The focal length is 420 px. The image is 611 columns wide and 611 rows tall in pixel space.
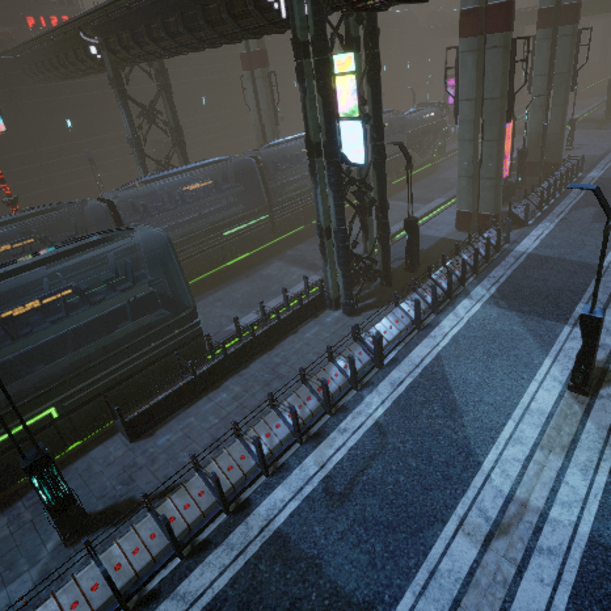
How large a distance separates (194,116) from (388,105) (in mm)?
31605

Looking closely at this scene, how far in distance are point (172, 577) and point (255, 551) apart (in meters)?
1.68

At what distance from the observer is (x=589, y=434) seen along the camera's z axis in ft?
34.1

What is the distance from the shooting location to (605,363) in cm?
1227

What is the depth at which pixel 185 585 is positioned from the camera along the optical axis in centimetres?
894

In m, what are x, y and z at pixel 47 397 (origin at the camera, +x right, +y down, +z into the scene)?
(-6.75, 2.35, 11.52)

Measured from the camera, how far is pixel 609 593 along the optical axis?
7.69 meters

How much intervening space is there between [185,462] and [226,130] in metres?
36.0

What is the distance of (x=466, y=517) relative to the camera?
361 inches

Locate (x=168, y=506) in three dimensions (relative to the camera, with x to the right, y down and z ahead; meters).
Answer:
(-2.97, 4.31, 9.70)

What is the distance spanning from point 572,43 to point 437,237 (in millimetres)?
14681

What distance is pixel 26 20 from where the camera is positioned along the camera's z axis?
35.4m

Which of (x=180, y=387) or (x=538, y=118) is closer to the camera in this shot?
(x=180, y=387)

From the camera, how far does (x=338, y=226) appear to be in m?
14.4

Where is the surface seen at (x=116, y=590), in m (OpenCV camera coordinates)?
(-3.45, 5.15, 8.32)

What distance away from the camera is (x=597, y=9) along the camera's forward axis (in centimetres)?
4530

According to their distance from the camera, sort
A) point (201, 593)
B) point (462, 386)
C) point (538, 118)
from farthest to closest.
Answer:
point (538, 118) > point (462, 386) > point (201, 593)

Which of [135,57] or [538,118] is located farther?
[538,118]

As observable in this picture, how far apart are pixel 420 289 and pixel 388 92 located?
168 ft

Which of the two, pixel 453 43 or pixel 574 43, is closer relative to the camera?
pixel 574 43

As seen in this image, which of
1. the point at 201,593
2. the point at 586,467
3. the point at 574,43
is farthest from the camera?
the point at 574,43

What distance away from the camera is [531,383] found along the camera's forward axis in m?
12.0

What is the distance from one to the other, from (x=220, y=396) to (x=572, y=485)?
31.0 ft
